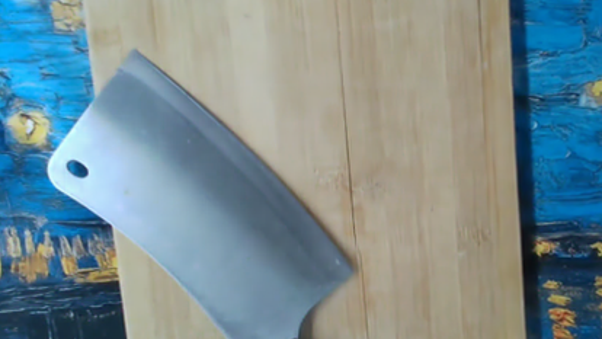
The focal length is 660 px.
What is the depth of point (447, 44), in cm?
37.0
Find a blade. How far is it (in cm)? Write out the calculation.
Position in the image: (179, 185)
Opposite edges: (89, 109), (309, 309)
Apparent span = sqrt((309 - 89)**2 + (309 - 109)**2) = 297 px
Real span ~ 16.5 cm
Distance from the camera = focal length * real span / apparent span = 660 * 16.5 / 297 = 36.7 cm
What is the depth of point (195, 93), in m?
0.368
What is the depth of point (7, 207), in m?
0.385
